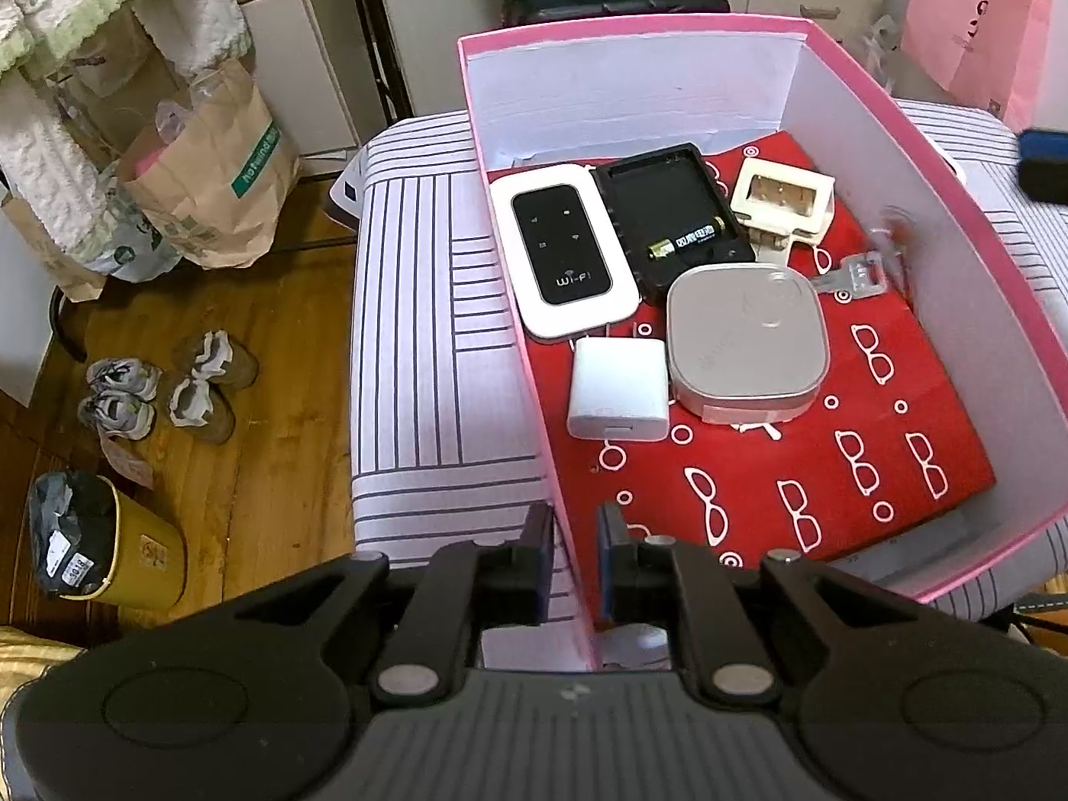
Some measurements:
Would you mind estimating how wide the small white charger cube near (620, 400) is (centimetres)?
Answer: 4 cm
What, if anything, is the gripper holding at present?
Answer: It does not appear to hold anything.
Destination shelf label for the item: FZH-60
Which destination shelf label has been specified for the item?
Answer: FZH-60
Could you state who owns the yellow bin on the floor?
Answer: The photo cannot show that.
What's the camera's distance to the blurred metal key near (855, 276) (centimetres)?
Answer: 27 cm
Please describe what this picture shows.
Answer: A black gripper is positioned at a pink-rimmed open box on a striped cloth, and the box contains a white Wi-Fi device, a black case with a battery, a rounded grey-beige case and other small items on a red cloth patterned with glasses.
